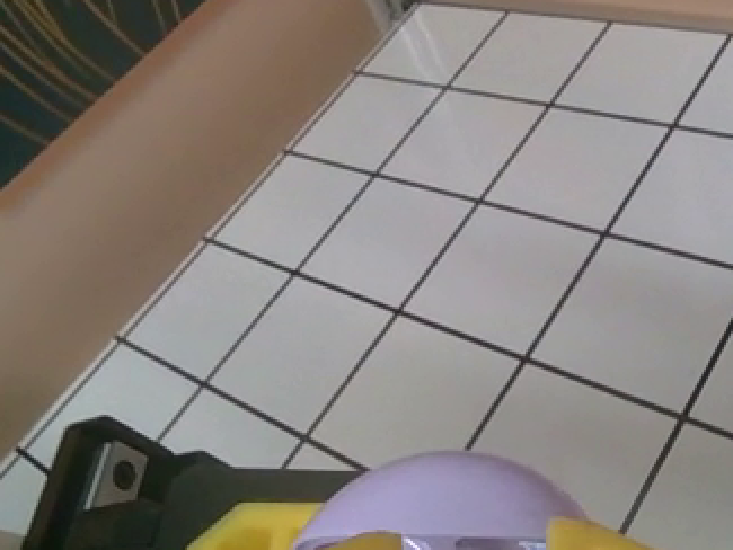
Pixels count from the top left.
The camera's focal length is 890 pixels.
Question: Point x=28, y=102 vs point x=262, y=537: is the first one nearer the camera? Write 1 for yes and 0 for no.
Answer: 0

Question: Point x=425, y=278 vs point x=393, y=490: is the first one nearer the camera? Write 1 for yes and 0 for no.
Answer: 0

Question: Point x=278, y=264 vs point x=657, y=240: is the first one nearer the camera? Write 1 for yes and 0 for no.
Answer: 0

